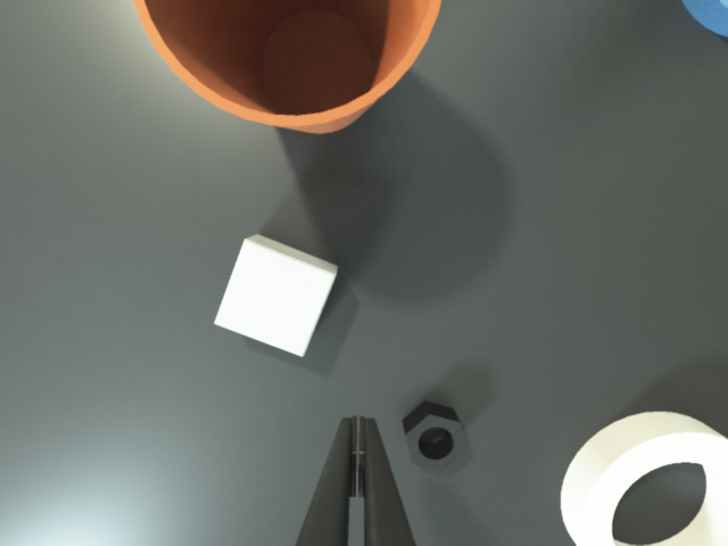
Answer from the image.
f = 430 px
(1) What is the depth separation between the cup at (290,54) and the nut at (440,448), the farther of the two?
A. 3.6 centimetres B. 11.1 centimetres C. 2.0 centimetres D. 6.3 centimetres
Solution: A. 3.6 centimetres
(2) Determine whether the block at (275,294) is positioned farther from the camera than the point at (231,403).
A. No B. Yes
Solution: A. No
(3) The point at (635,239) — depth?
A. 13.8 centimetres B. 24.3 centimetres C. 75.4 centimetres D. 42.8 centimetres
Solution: B. 24.3 centimetres
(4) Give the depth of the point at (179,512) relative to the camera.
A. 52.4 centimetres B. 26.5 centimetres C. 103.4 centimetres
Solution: B. 26.5 centimetres
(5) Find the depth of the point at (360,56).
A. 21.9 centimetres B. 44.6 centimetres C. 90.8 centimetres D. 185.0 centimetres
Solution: A. 21.9 centimetres
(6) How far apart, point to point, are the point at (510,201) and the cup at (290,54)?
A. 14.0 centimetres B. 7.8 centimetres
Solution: A. 14.0 centimetres
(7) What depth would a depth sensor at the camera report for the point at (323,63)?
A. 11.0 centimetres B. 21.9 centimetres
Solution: B. 21.9 centimetres
